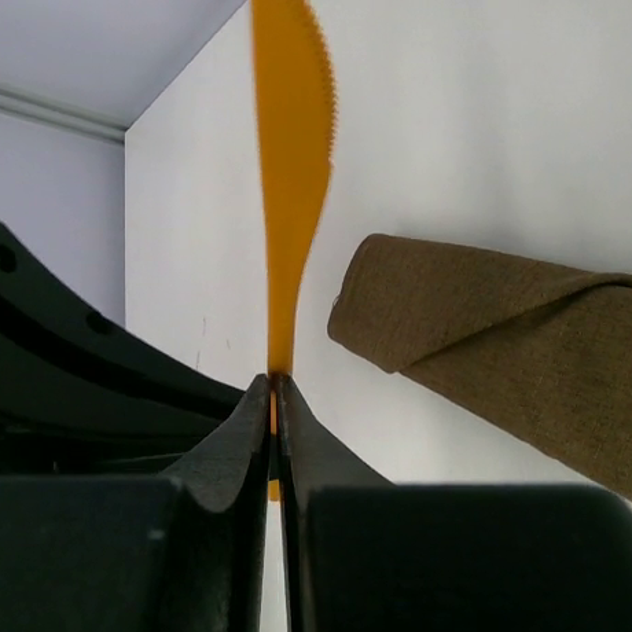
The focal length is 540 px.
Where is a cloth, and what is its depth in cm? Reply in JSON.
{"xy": [595, 367], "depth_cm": 25.3}
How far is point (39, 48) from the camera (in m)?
0.660
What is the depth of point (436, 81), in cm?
36.8
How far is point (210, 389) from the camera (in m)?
0.167
